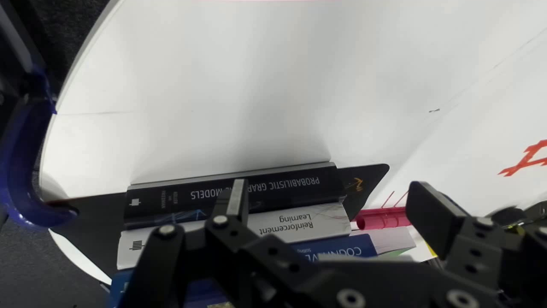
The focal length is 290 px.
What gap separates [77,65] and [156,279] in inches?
7.11

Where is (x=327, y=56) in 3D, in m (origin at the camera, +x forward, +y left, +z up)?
(0.236, -0.047, 0.079)

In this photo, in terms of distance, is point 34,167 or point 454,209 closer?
point 454,209

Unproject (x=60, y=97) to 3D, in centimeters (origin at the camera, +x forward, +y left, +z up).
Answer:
(21.7, 15.4, 4.2)

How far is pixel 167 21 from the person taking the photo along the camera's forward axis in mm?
188

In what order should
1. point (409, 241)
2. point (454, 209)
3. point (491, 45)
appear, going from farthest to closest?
1. point (409, 241)
2. point (491, 45)
3. point (454, 209)

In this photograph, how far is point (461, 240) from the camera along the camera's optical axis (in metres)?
0.094

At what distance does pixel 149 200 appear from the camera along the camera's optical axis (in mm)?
303

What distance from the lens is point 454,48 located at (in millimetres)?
258

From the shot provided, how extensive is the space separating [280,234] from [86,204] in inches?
8.55

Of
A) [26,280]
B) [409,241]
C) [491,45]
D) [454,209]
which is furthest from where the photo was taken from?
[26,280]

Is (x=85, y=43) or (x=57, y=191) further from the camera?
(x=57, y=191)

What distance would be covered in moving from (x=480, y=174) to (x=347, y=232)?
1.100 ft

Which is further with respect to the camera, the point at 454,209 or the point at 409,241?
the point at 409,241

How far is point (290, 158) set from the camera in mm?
340

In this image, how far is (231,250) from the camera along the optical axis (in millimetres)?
97

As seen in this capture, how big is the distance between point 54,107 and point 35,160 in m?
0.095

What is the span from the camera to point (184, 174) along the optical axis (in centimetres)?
32.1

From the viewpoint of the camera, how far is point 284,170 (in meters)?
0.346

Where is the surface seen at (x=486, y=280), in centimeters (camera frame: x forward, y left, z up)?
(7.7, -5.7, -3.3)

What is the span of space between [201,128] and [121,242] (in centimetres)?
13.7

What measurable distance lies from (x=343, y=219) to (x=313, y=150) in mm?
84

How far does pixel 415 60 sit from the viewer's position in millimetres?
259
